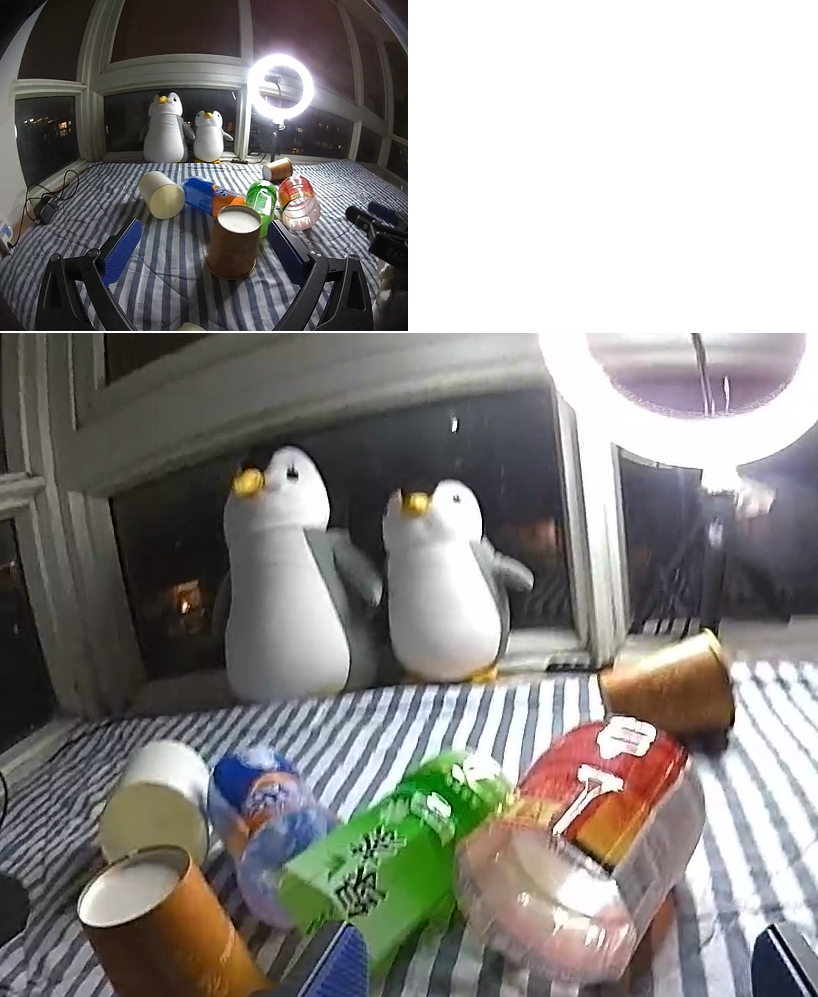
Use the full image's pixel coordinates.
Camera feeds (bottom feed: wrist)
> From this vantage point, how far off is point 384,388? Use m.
0.622 m.
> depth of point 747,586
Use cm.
60.5 cm.
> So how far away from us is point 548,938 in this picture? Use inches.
9.3 in.
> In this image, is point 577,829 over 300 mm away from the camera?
No.
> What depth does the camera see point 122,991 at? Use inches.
7.5 in.
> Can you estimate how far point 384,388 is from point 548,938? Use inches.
22.6 in.
